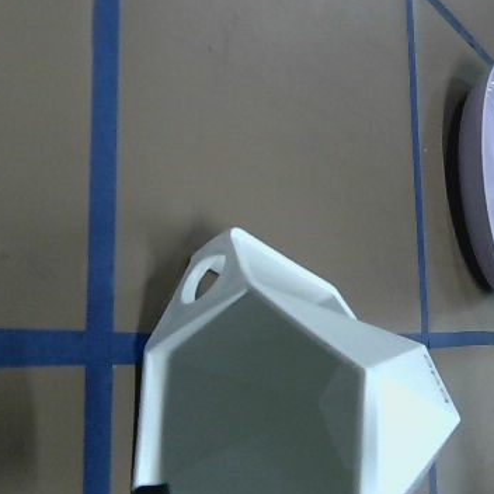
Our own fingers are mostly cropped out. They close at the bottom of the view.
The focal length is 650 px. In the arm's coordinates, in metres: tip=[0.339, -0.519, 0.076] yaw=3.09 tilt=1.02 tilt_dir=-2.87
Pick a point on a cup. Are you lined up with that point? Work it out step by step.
Cup: at (291, 468)
Spot straight below the gripper: (326, 486)
Offset right in the image ~ 0.000 m
Offset up in the image ~ 0.004 m
Image right, in the arm's axes = (cos(yaw), sin(yaw)) = (cos(3.09), sin(3.09)) = (-0.999, 0.052)
Image up, in the arm's axes = (-sin(yaw), cos(yaw)) = (-0.052, -0.999)
Move = offset right * image right + offset up * image up = 0.000 * (-0.999, 0.052) + 0.004 * (-0.052, -0.999) = (0.000, -0.004) m
Target = tip + move = (0.339, -0.519) + (0.000, -0.004) = (0.339, -0.523) m
Length of the move = sqrt(0.000**2 + (-0.004)**2) = 0.004 m
Lined up (within 0.02 m)? 0.004 < 0.02, so yes
